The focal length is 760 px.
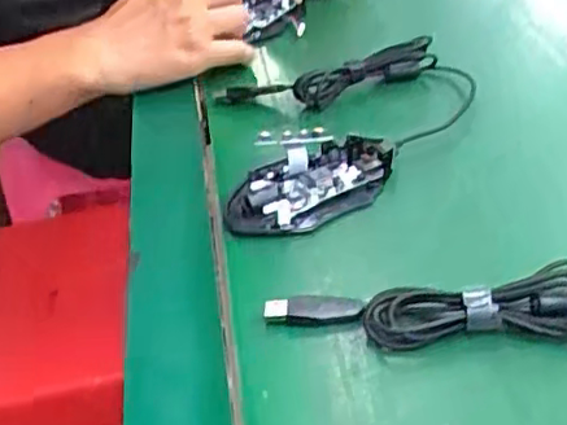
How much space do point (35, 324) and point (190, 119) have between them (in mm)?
596

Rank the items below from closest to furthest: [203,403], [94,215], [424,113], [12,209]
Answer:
[203,403] → [424,113] → [94,215] → [12,209]

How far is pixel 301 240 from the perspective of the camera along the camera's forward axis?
1.557ft

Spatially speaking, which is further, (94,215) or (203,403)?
(94,215)

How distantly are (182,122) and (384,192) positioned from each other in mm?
168

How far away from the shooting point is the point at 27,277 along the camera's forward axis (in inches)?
40.54

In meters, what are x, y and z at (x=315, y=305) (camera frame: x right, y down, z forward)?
(0.017, 0.050, 0.408)

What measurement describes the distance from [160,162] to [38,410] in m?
0.368

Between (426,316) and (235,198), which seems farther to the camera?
(235,198)

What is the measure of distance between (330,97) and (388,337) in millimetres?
261

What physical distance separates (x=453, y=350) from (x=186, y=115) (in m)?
0.281

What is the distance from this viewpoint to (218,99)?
61.2 centimetres

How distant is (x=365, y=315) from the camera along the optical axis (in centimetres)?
40.4

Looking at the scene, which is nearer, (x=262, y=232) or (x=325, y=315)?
(x=325, y=315)

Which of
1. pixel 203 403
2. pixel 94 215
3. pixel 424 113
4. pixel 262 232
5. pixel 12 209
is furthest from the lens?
pixel 12 209

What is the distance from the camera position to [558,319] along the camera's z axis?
387 millimetres

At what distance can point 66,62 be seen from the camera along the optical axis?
1.934 feet

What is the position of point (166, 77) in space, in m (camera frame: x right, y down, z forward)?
(-0.100, -0.116, 0.653)

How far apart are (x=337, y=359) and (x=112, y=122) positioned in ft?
2.248

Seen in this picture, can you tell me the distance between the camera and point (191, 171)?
0.513 meters

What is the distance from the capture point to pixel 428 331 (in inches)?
15.39

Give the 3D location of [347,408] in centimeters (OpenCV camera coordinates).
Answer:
(3.1, 9.5, 36.8)

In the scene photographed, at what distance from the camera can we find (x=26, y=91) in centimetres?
61.5
